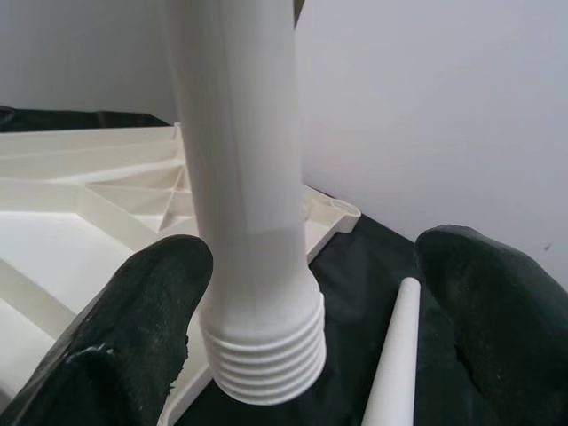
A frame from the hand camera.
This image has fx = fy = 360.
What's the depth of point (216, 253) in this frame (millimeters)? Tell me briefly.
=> Around 113 mm.
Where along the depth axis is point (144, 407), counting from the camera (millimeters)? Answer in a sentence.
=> The depth is 63 mm.
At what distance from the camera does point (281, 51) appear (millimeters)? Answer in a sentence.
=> I'd estimate 92 mm.
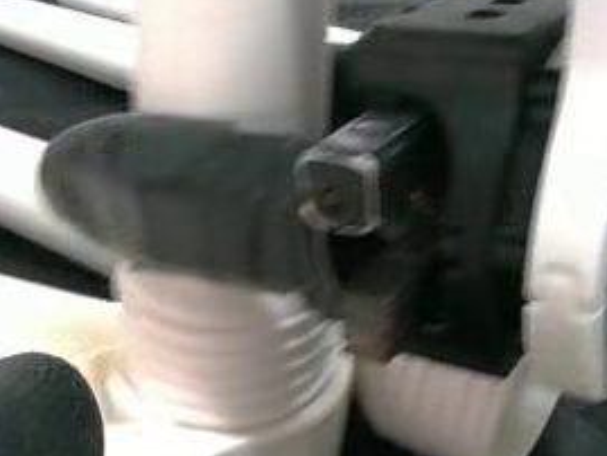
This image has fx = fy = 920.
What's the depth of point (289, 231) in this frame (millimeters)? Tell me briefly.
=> Around 138 mm.
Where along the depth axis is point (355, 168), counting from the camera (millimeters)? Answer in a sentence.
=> The depth is 121 mm.
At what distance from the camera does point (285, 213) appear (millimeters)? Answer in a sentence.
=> I'd estimate 138 mm.
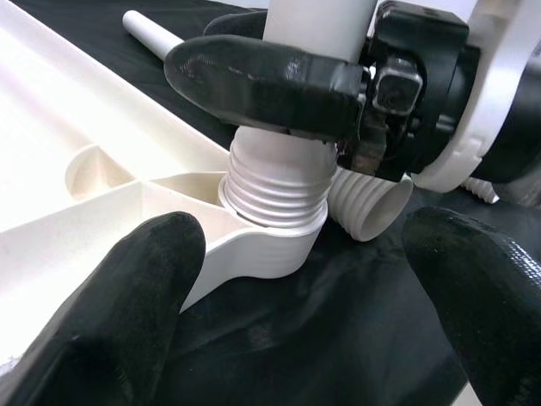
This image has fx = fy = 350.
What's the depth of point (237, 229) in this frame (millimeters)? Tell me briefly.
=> Around 158 mm.
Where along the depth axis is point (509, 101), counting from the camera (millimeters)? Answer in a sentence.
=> The depth is 92 mm.
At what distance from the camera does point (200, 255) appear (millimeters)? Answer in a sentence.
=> I'd estimate 96 mm.
